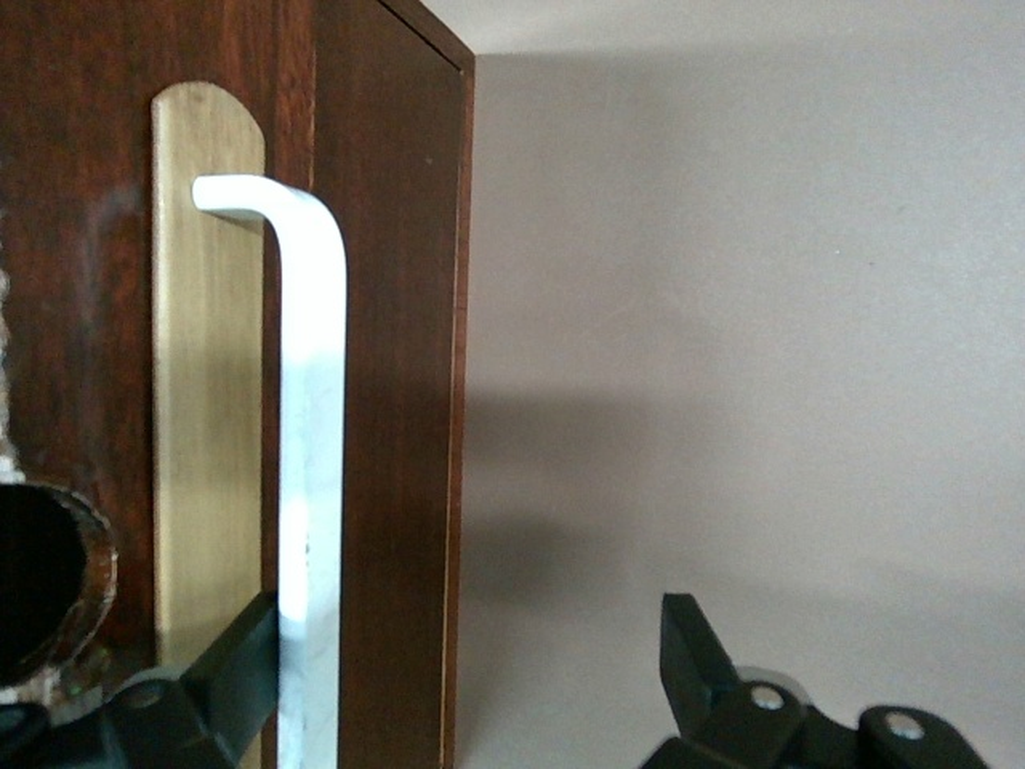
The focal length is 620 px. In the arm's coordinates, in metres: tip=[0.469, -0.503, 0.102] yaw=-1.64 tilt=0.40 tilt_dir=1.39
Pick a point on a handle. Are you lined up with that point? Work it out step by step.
Handle: at (305, 225)
Spot straight below the gripper: (596, 521)
Offset right in the picture ≈ -0.016 m
Offset up in the picture ≈ 0.098 m
Picture right, in the arm's axes = (cos(yaw), sin(yaw)) = (cos(-1.64), sin(-1.64)) = (-0.069, -0.998)
Picture up, in the arm's axes = (-sin(yaw), cos(yaw)) = (0.998, -0.069)
Move = offset right * picture right + offset up * picture up = -0.016 * (-0.069, -0.998) + 0.098 * (0.998, -0.069) = (0.099, 0.009) m
Goal = tip + move = (0.469, -0.503) + (0.099, 0.009) = (0.568, -0.494) m
Distance to move = sqrt(0.099^2 + 0.009^2) = 0.099 m
Lined up (within 0.02 m)? 0.099 >= 0.02, so no
